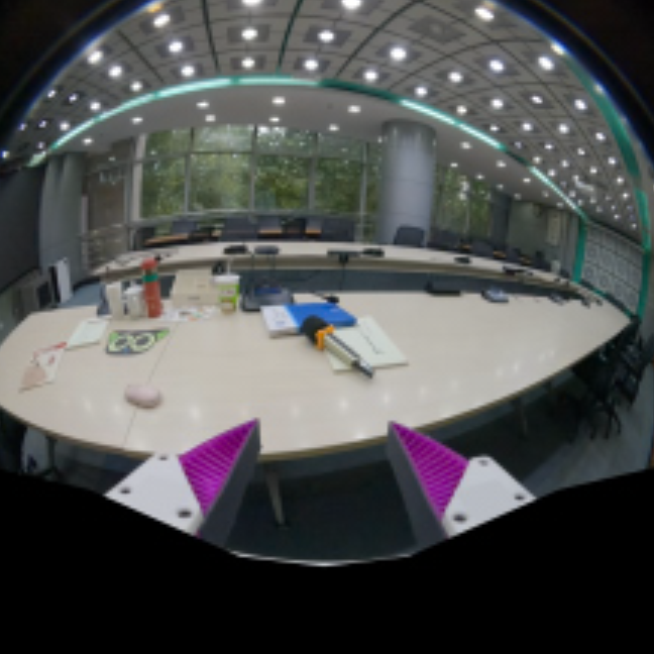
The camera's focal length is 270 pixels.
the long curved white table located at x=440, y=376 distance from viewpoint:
0.7 m.
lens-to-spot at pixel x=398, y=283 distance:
2.9 m.
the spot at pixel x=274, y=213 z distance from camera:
5.2 m.
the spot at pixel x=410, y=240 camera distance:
3.7 m.
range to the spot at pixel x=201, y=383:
0.6 m.
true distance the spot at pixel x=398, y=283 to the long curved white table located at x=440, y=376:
2.4 m.
